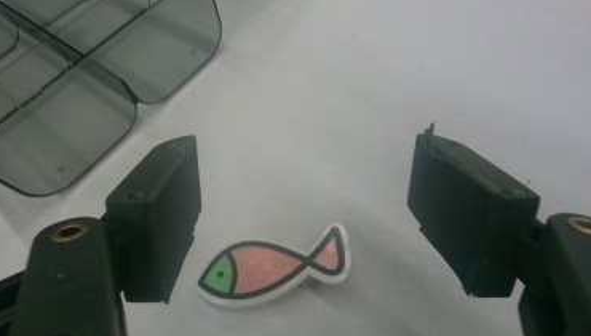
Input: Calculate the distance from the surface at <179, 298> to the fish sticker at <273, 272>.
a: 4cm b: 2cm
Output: a
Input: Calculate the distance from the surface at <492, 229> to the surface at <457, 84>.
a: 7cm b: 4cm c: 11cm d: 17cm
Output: c
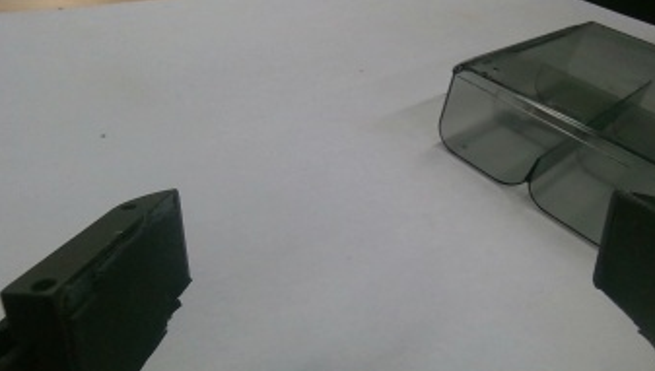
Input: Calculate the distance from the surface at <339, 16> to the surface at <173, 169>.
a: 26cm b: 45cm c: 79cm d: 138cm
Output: a
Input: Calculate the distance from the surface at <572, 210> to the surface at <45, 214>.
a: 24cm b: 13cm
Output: a
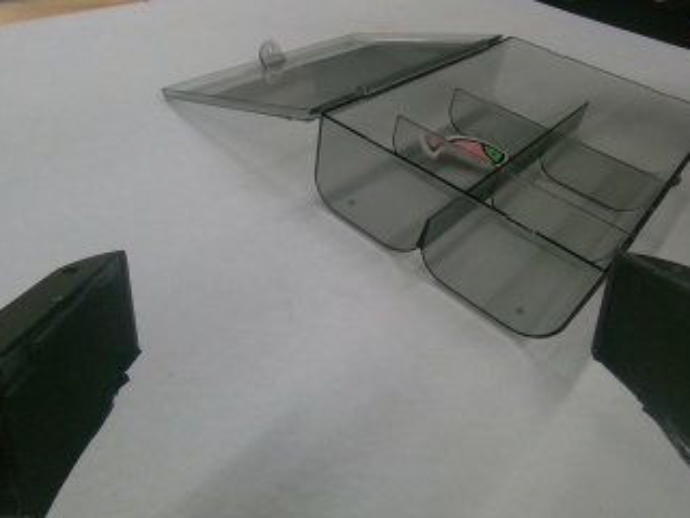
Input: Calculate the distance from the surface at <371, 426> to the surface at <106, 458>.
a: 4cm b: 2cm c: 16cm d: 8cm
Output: d
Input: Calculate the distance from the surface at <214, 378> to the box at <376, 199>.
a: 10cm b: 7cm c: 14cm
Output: a
